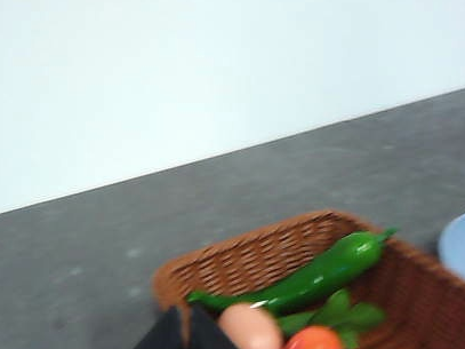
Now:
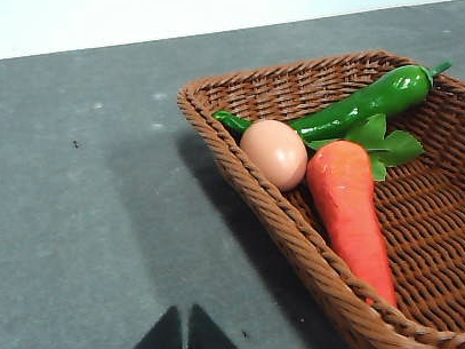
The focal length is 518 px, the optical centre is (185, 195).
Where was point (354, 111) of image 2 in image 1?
[318, 278]
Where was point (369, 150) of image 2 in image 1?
[337, 325]
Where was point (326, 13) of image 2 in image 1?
[277, 136]
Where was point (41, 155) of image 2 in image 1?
[27, 341]
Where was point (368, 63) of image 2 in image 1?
[322, 222]
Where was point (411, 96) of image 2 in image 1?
[366, 261]
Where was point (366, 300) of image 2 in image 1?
out of view
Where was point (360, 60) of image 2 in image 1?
[315, 220]
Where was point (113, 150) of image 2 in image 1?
[97, 328]
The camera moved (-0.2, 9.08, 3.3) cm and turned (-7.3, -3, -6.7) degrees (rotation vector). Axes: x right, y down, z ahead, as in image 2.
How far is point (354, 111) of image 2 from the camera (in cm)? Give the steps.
In image 1: (318, 278)
Lens distortion: small
With the camera's turn undone = (318, 278) rotated by (7.3, 3, 6.7) degrees = (338, 229)
Shift in y = 229 - 111 = 118 px
Pixels from centre = 229 - 195 = 34 px
Depth = (focal length × move down - pixels from centre × move ahead) / shift = (518 × 9.08 - 34 × 3.3) / 118 = (4703.44 - 112.2) / 118 = 4591.24 / 118 = 38.9 cm
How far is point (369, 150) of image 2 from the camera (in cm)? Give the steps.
In image 1: (337, 325)
Lens distortion: small
With the camera's turn undone = (337, 325) rotated by (7.3, 3, 6.7) degrees = (350, 276)
Shift in y = 276 - 150 = 126 px
Pixels from centre = 276 - 195 = 81 px
Depth = (focal length × move down - pixels from centre × move ahead) / shift = (518 × 9.08 - 81 × 3.3) / 126 = (4703.44 - 267.3) / 126 = 4436.14 / 126 = 35.2 cm
